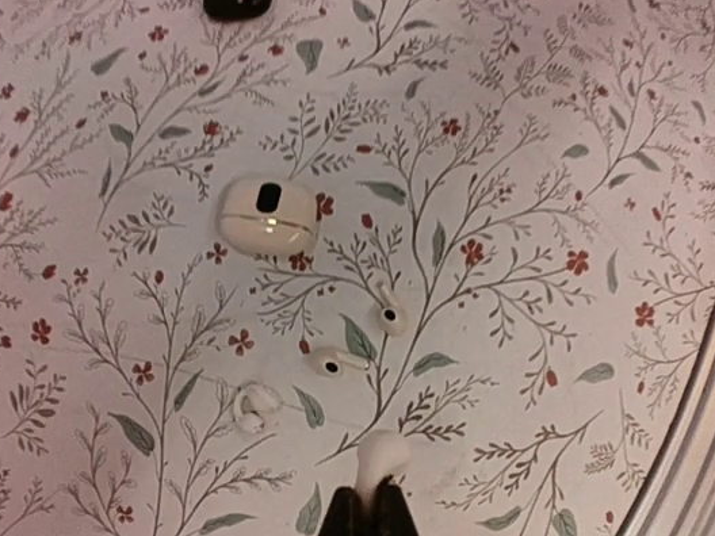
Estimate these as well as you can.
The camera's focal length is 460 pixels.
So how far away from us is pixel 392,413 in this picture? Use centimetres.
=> 24.7
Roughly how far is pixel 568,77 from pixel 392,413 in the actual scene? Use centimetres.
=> 28.2
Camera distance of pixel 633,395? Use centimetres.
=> 25.6
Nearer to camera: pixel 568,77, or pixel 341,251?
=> pixel 341,251
